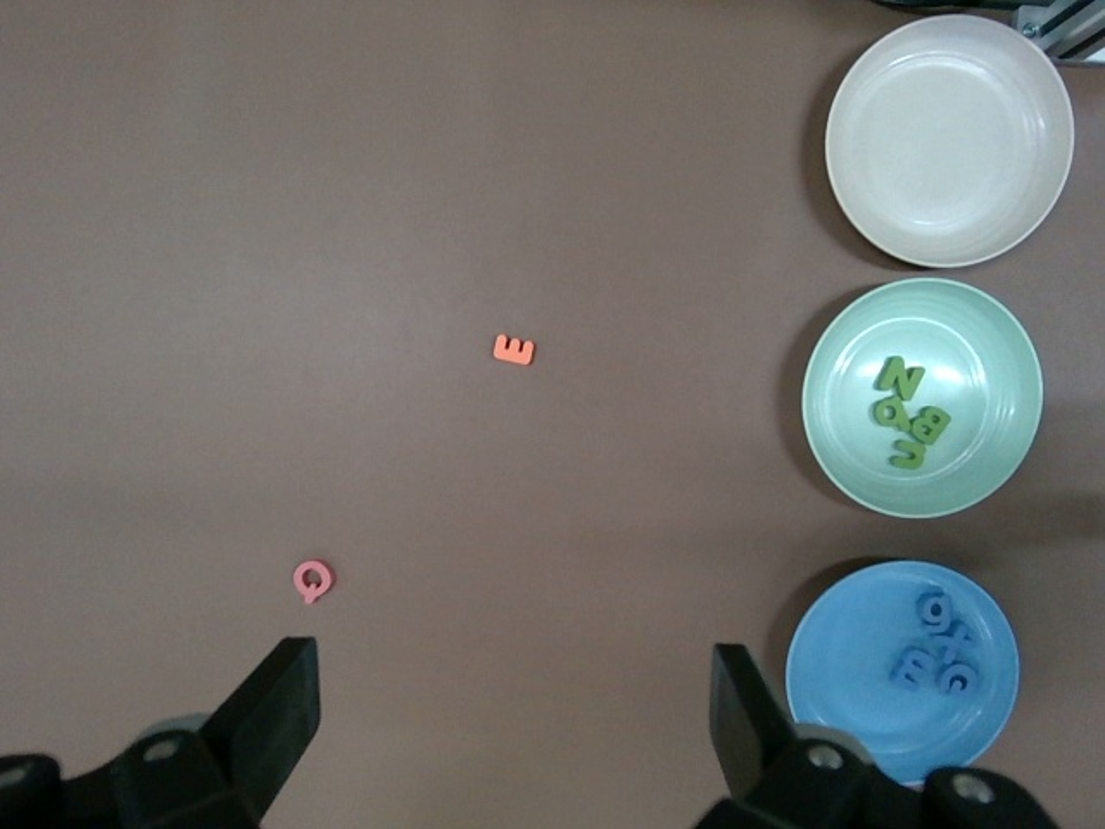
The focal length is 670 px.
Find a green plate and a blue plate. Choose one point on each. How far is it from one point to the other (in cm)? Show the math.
Green plate: pixel (950, 329), depth ≈ 56.1 cm
Blue plate: pixel (903, 660), depth ≈ 58.0 cm
Offset across the image ≈ 28.8 cm
Depth offset = 58.0 - 56.1 = 1.9 cm
Total distance = √(offset across the image² + depth offset²) = √(28.8² + 1.9²) = 28.9 cm
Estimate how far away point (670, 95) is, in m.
0.558
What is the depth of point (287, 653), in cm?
13.8
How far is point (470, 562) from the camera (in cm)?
59.0
